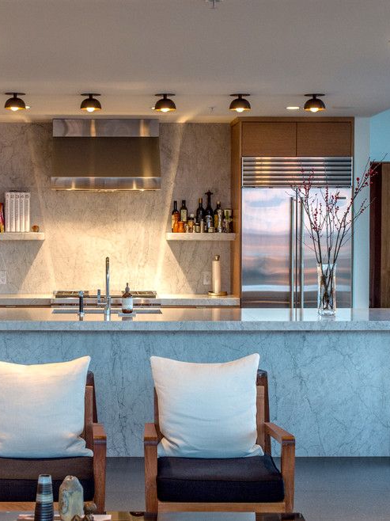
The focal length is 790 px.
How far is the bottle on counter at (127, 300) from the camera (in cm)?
519.5
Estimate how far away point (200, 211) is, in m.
7.547
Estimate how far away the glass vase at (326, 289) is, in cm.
511.3
